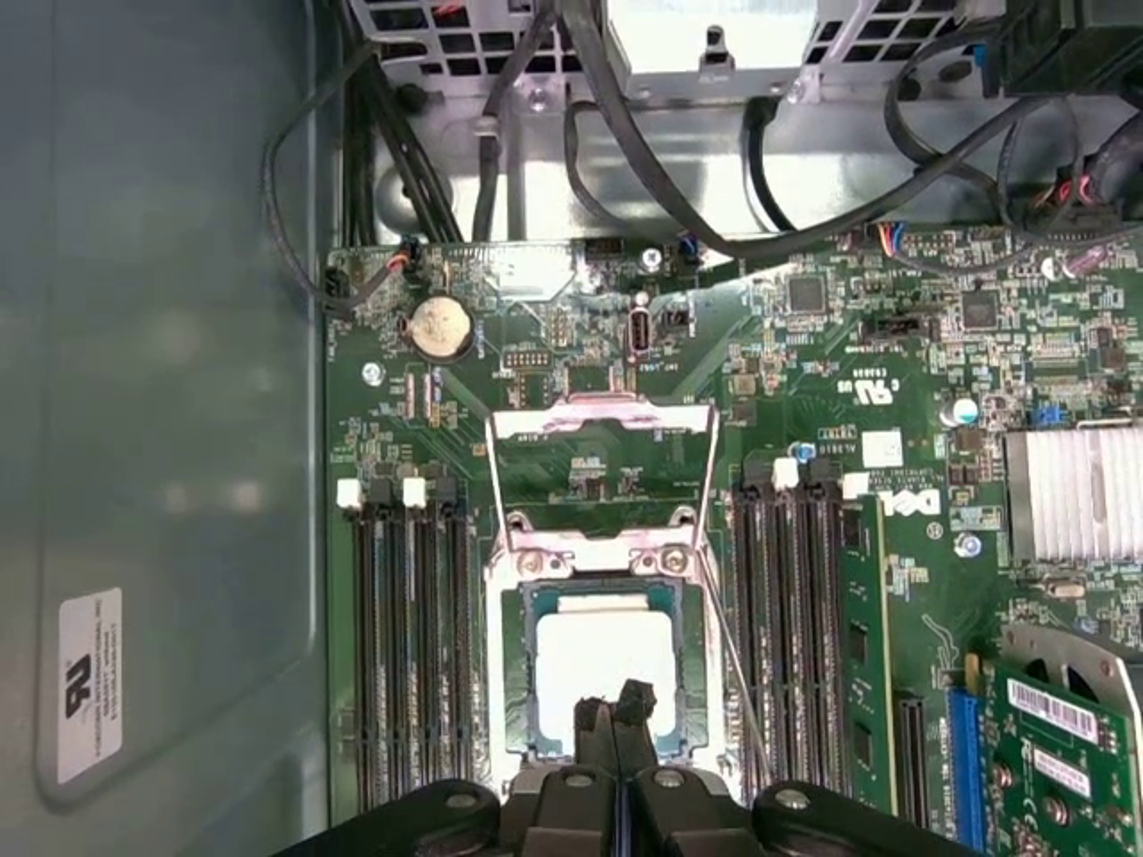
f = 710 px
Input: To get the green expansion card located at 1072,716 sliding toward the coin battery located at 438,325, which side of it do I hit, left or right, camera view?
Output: right
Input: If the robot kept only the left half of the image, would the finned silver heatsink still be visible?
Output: no
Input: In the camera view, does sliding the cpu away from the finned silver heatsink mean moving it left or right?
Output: left
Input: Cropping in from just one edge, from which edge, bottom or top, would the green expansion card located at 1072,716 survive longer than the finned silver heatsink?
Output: top
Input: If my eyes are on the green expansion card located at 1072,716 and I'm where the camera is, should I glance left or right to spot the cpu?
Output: left
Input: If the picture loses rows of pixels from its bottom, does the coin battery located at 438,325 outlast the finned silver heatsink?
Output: yes
